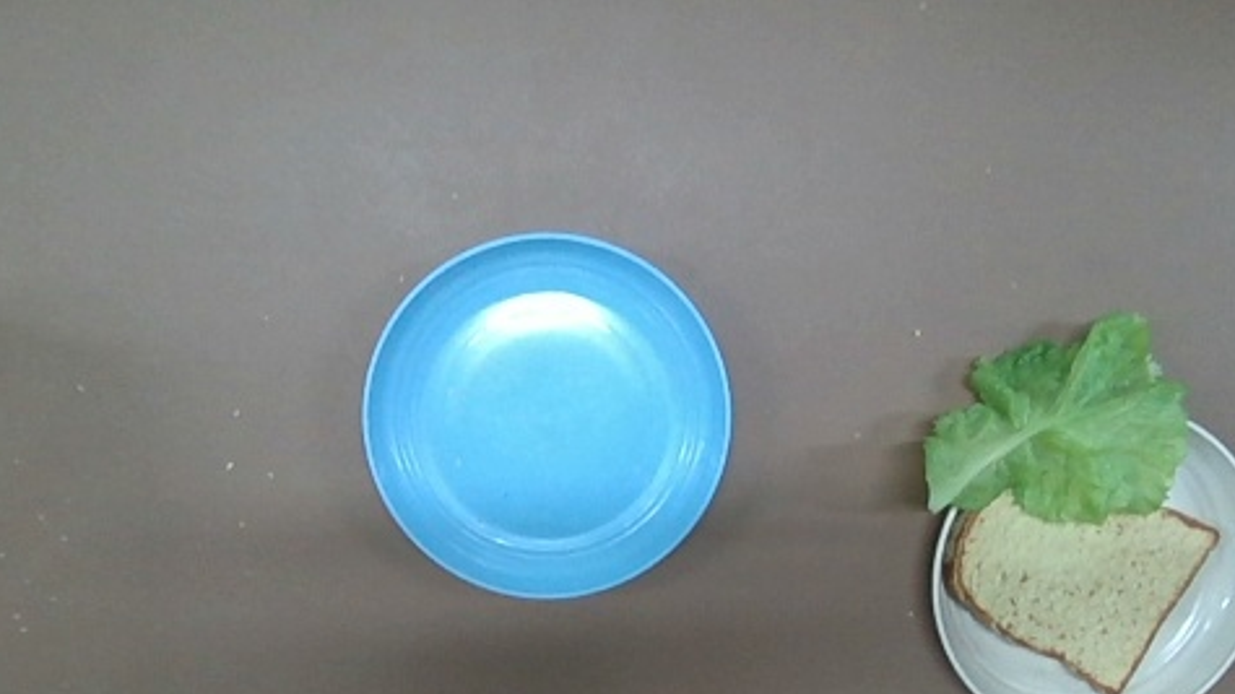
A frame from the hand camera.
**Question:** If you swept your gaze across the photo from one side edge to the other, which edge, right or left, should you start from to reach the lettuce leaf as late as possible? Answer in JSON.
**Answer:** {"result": "left"}

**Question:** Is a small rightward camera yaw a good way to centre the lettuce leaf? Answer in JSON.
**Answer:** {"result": "yes"}

